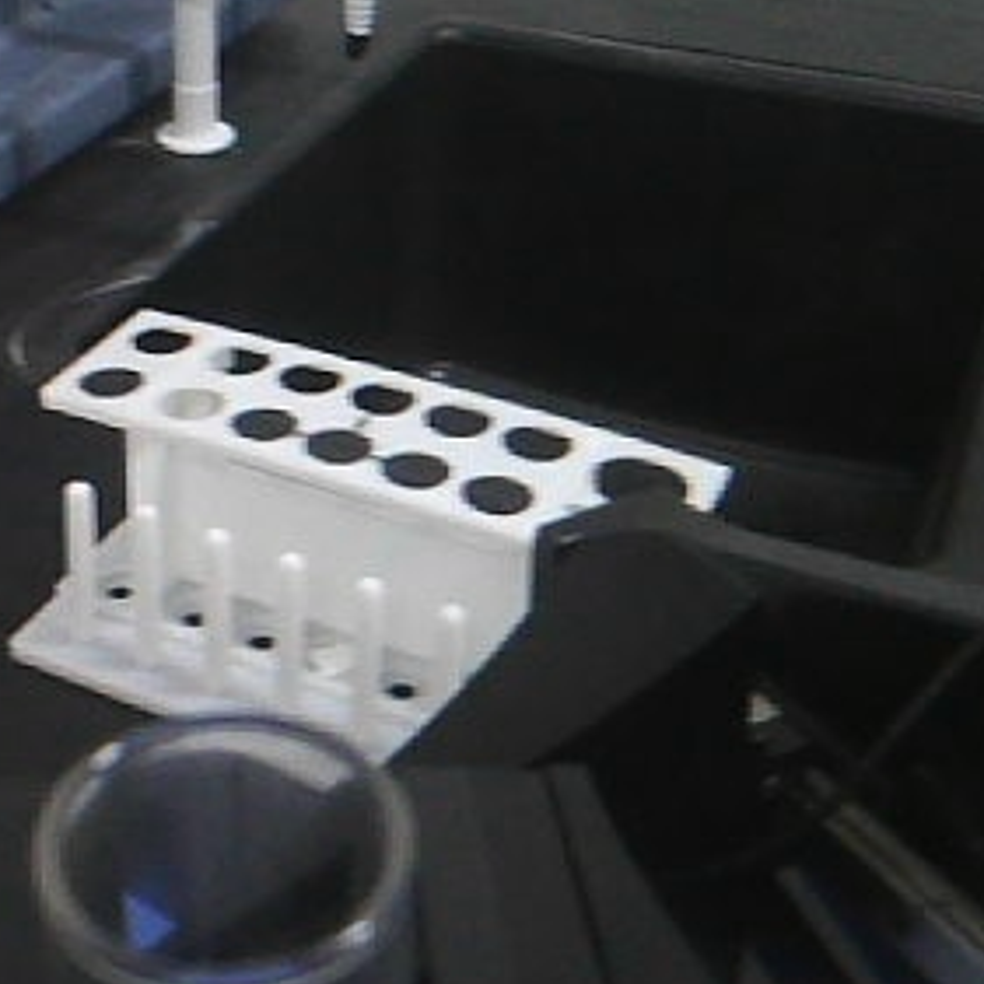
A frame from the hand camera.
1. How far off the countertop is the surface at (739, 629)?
It's 267 mm up.
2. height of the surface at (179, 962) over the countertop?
Its height is 334 mm.
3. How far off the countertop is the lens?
It's 406 mm up.
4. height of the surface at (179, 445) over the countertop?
It's 91 mm up.
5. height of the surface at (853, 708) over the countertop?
Its height is 257 mm.
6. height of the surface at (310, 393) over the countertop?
It's 94 mm up.
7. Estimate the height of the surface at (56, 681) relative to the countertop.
Its height is 0 mm.
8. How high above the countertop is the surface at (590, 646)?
Its height is 268 mm.
